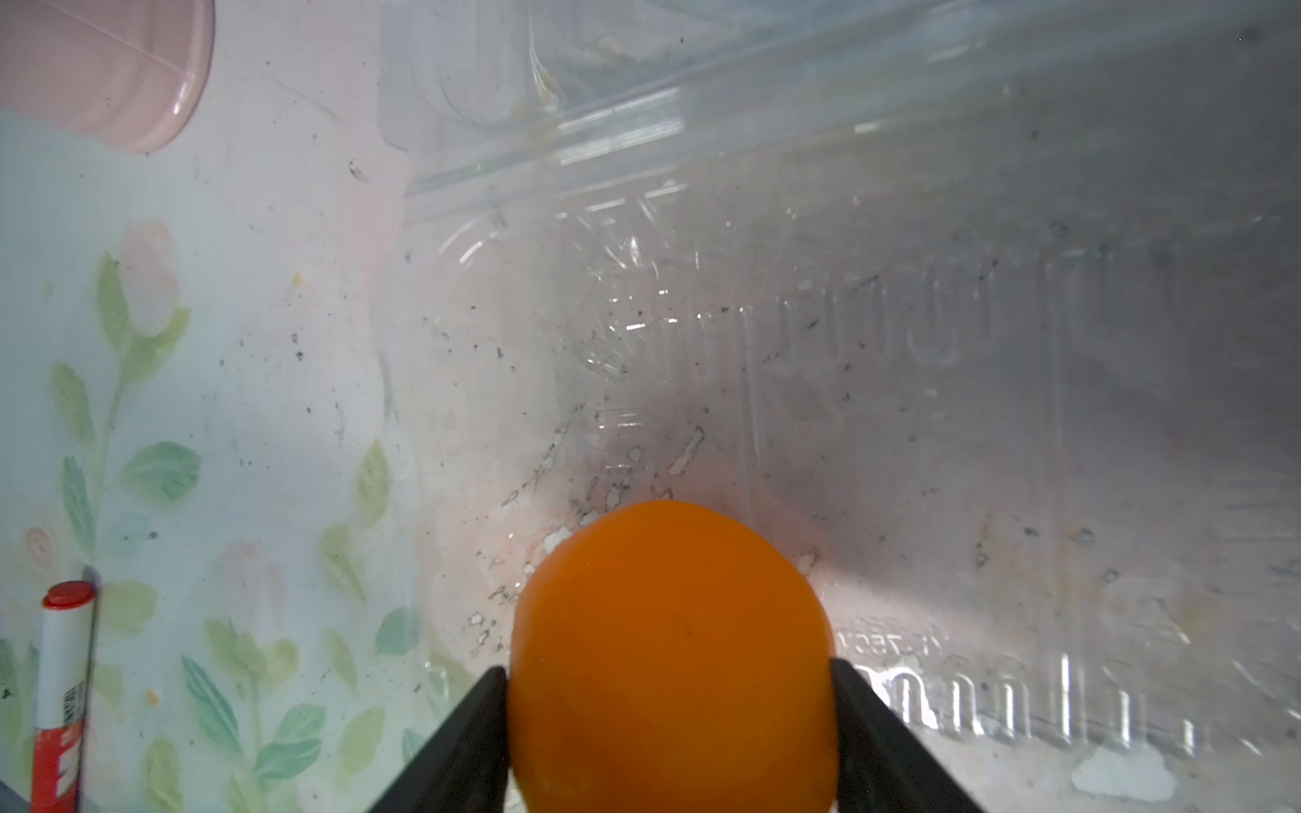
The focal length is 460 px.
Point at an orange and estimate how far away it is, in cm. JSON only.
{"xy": [671, 704], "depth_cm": 7.7}
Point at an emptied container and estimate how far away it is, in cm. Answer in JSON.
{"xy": [860, 275], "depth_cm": 12.0}
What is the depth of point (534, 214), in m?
0.144
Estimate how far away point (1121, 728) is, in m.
0.111
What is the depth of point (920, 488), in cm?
12.0
